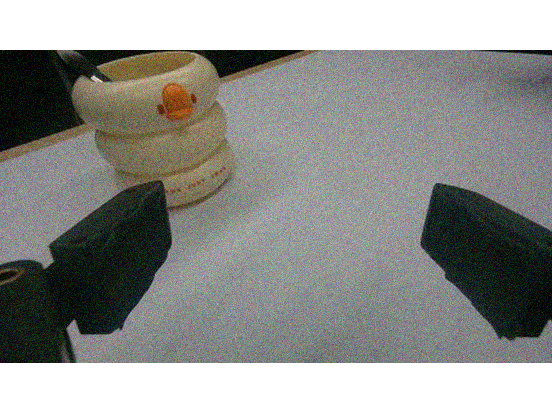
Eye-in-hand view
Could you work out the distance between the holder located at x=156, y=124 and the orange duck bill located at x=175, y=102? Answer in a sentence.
They're about 2.0 cm apart.
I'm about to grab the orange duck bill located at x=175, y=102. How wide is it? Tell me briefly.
Something like 1.7 cm.
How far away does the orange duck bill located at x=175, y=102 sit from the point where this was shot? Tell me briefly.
Depth: 17.9 cm.
